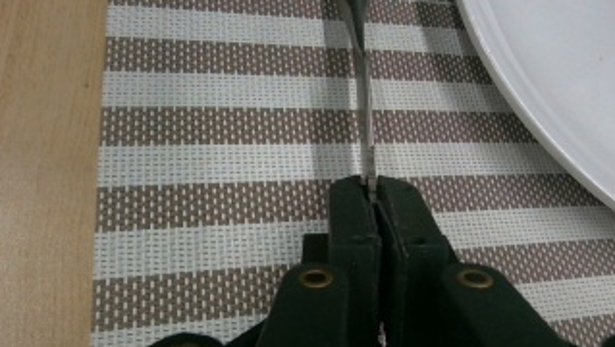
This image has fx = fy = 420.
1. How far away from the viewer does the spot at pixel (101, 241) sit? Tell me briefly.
About 0.10 meters.
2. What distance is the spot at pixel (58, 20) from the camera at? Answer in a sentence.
I'd estimate 0.12 meters.
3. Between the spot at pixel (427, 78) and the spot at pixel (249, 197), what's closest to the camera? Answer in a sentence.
The spot at pixel (249, 197) is nearer the lens.
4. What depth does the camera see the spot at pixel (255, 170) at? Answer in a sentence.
The camera is 0.11 meters from the spot at pixel (255, 170).
